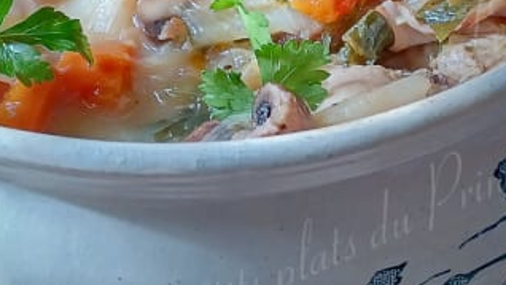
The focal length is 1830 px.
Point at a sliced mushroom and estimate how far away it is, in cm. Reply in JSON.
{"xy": [261, 118], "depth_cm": 40.8}
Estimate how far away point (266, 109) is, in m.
0.408
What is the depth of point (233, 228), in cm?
38.8
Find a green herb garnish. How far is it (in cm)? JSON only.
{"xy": [258, 29], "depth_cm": 45.0}
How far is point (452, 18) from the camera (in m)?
0.455
